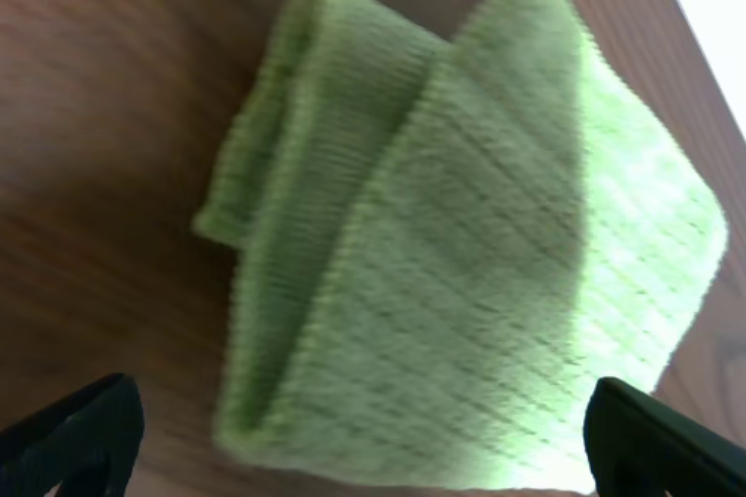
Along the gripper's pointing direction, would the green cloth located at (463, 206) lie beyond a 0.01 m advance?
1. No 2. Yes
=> 2.
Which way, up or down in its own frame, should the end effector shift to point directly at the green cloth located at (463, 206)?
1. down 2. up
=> 2.
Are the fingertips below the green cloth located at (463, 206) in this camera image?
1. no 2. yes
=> 2.
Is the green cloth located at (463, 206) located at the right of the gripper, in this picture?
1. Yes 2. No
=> 1.
